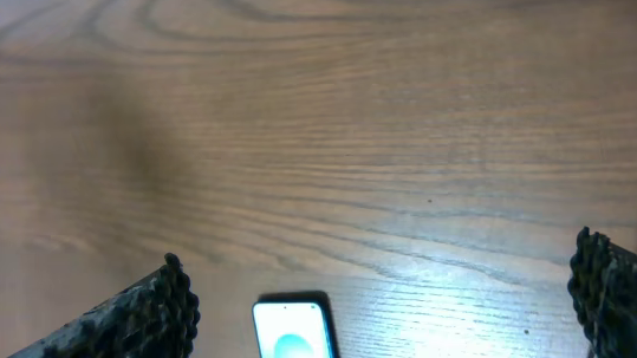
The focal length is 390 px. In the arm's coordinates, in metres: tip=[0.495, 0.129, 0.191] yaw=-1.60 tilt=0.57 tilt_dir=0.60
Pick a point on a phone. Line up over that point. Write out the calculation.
Phone: at (292, 314)
Going straight down, the gripper lands at: (466, 198)
Gap right in the picture ≈ -0.146 m
Gap up in the picture ≈ -0.106 m
Picture right, in the arm's axes = (cos(yaw), sin(yaw)) = (cos(-1.60), sin(-1.60)) = (-0.029, -1.000)
Picture up, in the arm's axes = (-sin(yaw), cos(yaw)) = (1.000, -0.029)
Move = gap right * picture right + gap up * picture up = -0.146 * (-0.029, -1.000) + (-0.106) * (1.000, -0.029) = (-0.102, 0.149) m
Goal = tip + move = (0.495, 0.129) + (-0.102, 0.149) = (0.393, 0.278) m
Distance to move = sqrt((-0.102)^2 + 0.149^2) = 0.181 m
Lined up before the move (within 0.02 m)? 0.181 >= 0.02, so no
